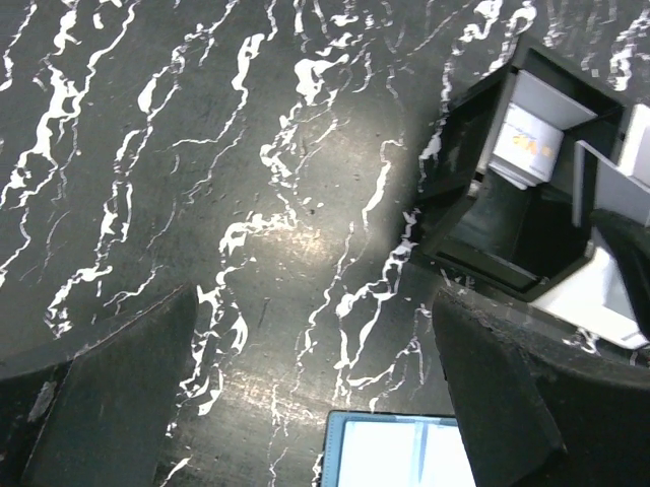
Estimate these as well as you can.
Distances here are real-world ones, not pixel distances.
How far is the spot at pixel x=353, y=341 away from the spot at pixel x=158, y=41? 28.4 centimetres
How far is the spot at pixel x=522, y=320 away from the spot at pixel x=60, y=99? 42.9 centimetres
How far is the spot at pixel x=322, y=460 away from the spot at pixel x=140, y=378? 26.0 centimetres
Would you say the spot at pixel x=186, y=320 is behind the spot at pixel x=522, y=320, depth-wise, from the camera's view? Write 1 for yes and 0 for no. 0
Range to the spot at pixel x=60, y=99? 28.6 centimetres
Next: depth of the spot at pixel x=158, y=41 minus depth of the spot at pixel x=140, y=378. 20.2 centimetres
